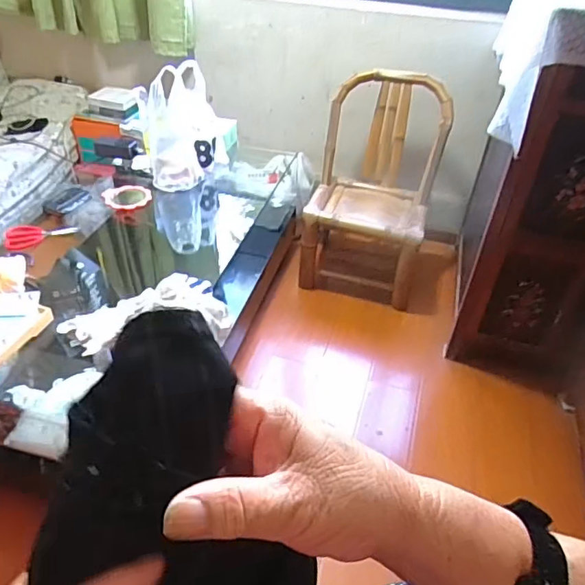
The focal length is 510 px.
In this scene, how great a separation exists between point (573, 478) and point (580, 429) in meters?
0.130

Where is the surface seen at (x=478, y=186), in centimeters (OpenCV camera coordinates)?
(70.4, -40.2, 194.6)

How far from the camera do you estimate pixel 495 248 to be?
1396 mm

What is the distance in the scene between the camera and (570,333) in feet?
4.642

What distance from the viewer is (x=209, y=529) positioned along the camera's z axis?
19.4cm

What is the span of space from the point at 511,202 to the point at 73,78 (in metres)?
2.121

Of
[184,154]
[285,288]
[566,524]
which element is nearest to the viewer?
[566,524]

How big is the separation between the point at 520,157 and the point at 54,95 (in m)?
2.005

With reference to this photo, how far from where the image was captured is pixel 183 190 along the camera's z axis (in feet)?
5.223

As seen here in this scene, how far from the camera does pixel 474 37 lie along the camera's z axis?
66.92 inches

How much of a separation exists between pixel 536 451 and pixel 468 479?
20.1cm

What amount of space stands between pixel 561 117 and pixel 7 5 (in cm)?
226.1

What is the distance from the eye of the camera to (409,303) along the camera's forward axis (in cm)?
190.4

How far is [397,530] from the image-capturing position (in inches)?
9.06

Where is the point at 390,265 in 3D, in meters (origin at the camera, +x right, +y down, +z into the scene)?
(0.344, -0.095, 1.805)

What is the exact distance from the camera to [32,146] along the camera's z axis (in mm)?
2047

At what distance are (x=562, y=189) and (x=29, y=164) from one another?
1863mm

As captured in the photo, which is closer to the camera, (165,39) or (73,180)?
(165,39)

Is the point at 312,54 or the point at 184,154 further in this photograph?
the point at 312,54

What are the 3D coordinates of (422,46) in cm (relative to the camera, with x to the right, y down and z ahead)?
(45.5, -86.0, 179.6)

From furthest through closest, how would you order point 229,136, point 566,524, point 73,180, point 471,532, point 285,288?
1. point 73,180
2. point 285,288
3. point 229,136
4. point 566,524
5. point 471,532

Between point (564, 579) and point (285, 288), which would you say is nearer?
point (564, 579)

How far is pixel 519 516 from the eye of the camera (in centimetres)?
26.4
